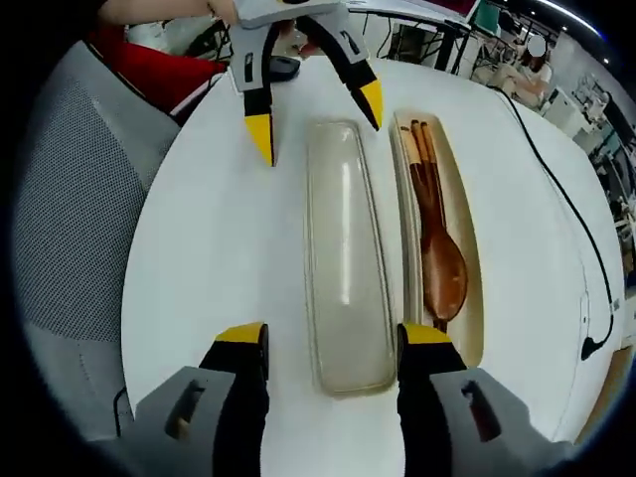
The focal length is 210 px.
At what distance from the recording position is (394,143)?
0.187 m

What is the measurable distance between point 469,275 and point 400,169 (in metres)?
0.103

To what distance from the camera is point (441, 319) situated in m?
0.115

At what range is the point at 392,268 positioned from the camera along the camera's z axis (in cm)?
14.1

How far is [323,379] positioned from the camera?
11.2 centimetres

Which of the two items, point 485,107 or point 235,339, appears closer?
point 235,339

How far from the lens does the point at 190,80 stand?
447 millimetres

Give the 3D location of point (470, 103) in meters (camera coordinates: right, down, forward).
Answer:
(0.228, -0.207, 0.234)

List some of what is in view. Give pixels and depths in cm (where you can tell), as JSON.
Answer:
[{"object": "lid", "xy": [343, 248], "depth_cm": 14.7}, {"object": "grey mesh chair", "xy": [70, 199]}, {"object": "wooden spoon", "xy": [444, 268], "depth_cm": 12.4}]

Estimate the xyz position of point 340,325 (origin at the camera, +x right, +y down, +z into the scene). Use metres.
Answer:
(0.007, 0.060, 0.127)

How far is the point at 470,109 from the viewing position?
226 millimetres

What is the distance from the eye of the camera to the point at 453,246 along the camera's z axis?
0.130m

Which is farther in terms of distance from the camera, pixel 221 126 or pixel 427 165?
pixel 221 126

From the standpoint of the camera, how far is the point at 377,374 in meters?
0.112

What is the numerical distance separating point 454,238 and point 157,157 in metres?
0.342

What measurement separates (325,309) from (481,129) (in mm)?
296

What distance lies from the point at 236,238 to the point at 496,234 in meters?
0.227

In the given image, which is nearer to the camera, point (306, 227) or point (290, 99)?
point (306, 227)
